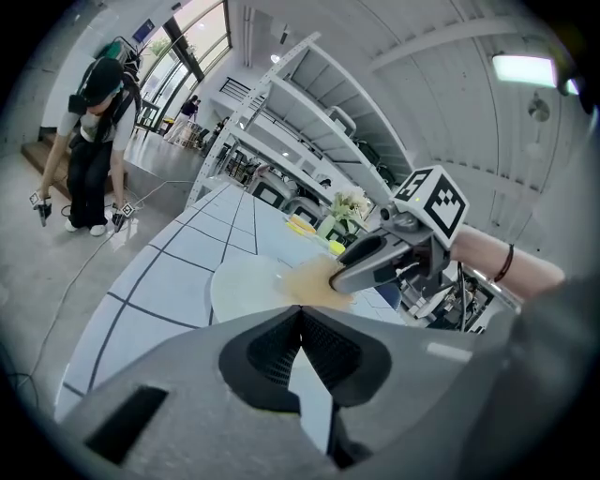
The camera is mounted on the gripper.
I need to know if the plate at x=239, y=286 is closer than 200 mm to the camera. yes
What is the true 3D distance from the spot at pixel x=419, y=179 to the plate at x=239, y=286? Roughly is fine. I'd say 243 mm.
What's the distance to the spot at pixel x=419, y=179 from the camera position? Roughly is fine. It's 132 mm away.
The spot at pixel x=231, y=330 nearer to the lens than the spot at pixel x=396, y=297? yes
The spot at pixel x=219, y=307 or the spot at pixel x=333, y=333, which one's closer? The spot at pixel x=333, y=333 is in front.
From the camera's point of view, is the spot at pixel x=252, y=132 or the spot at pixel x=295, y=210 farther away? The spot at pixel x=252, y=132, it's more distant.
